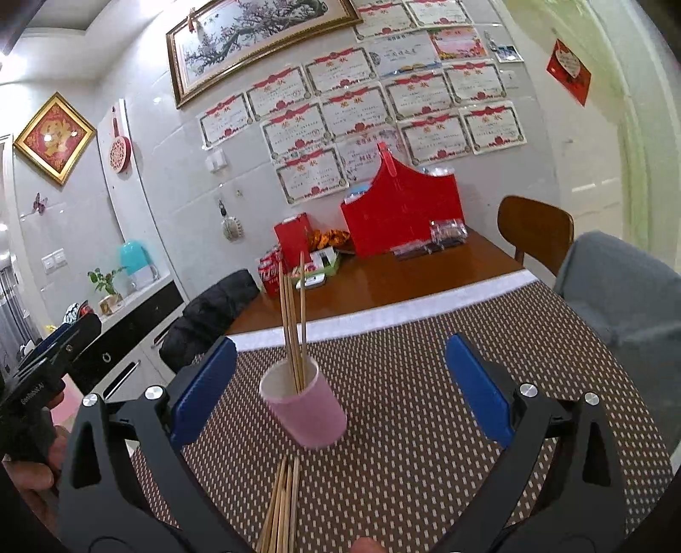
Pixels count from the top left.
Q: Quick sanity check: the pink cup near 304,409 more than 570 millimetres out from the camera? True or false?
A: False
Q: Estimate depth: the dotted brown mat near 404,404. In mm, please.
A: About 316 millimetres from the camera.
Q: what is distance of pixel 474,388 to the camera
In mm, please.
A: The camera is 79 millimetres from pixel 474,388.
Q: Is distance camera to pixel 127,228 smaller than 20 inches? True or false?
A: False
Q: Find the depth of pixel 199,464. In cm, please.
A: It's 27.6 centimetres away.
